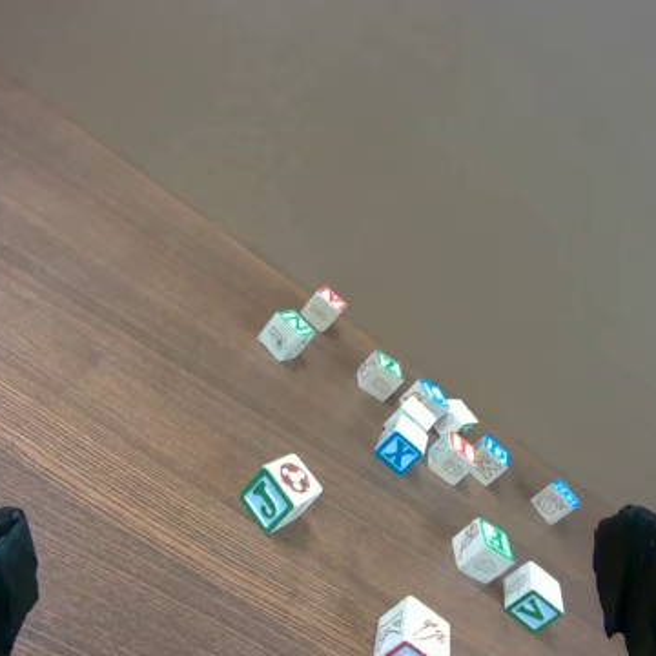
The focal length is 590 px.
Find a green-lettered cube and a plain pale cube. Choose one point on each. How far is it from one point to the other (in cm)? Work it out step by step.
Green-lettered cube: at (285, 336), depth ≈ 48.7 cm
Plain pale cube: at (410, 627), depth ≈ 31.1 cm
Offset in the image plane ≈ 17.1 cm
Depth offset = 48.7 − 31.1 = 17.6 cm
Straight-line distance = √(offset in the image plane² + depth offset²) = √(17.1² + 17.6²) = 24.5 cm
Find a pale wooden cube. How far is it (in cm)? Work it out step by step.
Pixel: (483, 554)
Edges: (464, 570), (504, 530)
Size in pixels = √((504 − 464)² + (570 − 530)²) = 57 px
Actual size ≈ 4.2 cm
Depth = focal length × actual size / size in pixels = 590 × 4.2 / 57 = 43.5 cm
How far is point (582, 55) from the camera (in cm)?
50.3
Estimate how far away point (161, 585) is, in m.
0.272
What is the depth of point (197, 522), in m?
0.313
